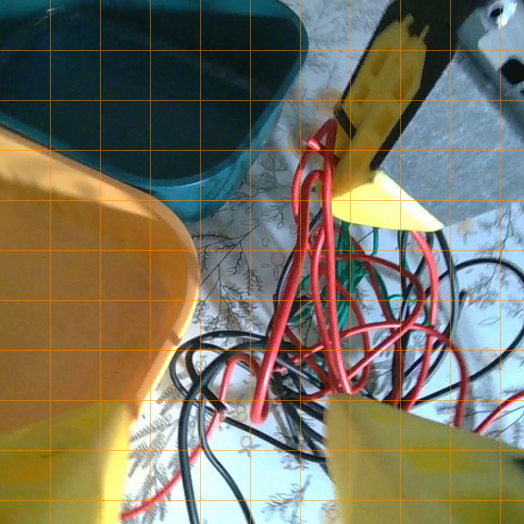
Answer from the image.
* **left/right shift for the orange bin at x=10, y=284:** left 0.13 meters
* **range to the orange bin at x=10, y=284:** 0.26 meters
